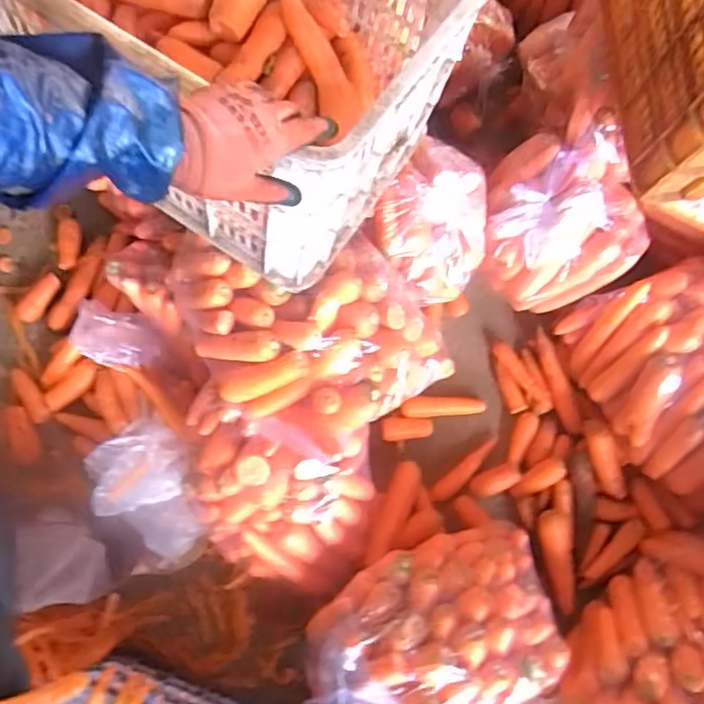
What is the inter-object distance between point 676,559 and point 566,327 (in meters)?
0.430

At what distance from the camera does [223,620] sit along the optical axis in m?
1.108

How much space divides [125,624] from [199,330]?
0.555m

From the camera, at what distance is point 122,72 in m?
0.414

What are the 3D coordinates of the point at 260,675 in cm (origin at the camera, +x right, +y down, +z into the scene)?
(-16.0, 56.5, 108.8)

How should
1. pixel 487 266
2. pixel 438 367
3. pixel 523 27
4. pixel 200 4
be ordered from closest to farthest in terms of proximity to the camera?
1. pixel 200 4
2. pixel 438 367
3. pixel 487 266
4. pixel 523 27

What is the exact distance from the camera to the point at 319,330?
810 mm

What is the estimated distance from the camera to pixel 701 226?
3.436 ft

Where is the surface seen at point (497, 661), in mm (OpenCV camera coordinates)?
(207, 441, 889)

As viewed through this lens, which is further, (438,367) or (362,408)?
(438,367)

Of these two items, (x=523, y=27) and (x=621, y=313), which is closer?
(x=621, y=313)

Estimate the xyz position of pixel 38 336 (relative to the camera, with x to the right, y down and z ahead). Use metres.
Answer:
(-0.616, -0.030, 1.225)

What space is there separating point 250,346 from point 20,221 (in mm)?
781

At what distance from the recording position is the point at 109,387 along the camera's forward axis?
114.4 centimetres

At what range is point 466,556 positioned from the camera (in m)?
0.972

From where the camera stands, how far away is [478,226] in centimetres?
100.5

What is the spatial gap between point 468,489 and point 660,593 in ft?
1.138

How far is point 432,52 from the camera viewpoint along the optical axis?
1.962 feet

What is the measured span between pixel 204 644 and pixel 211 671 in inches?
1.80

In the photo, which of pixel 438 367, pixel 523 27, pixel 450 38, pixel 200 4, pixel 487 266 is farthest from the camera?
pixel 523 27

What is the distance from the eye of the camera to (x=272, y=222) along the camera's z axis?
2.185ft

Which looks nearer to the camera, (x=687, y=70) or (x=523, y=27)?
(x=687, y=70)

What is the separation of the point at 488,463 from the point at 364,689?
451 mm
